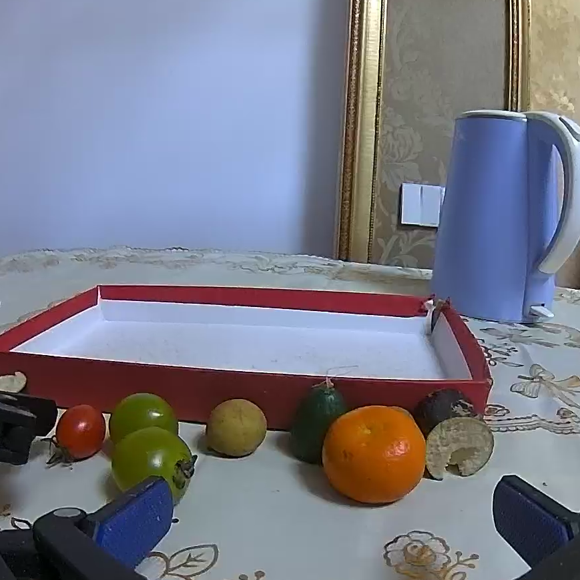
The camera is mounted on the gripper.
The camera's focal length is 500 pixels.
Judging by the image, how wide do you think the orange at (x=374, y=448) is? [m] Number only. 0.044
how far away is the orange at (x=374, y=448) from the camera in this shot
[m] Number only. 0.202
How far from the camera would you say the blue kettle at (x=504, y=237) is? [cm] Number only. 49.5
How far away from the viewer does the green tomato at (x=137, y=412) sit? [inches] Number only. 8.6
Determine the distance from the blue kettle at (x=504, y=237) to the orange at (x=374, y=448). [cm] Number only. 37.5
